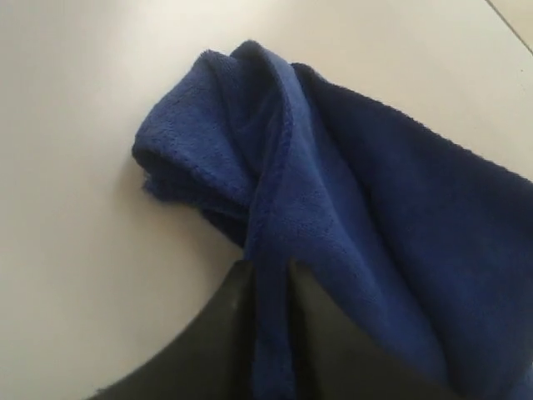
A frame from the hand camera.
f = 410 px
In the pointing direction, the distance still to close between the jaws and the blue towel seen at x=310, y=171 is fifty-four millimetres.
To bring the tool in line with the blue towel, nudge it right.
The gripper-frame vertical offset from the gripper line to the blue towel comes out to eighteen millimetres up.
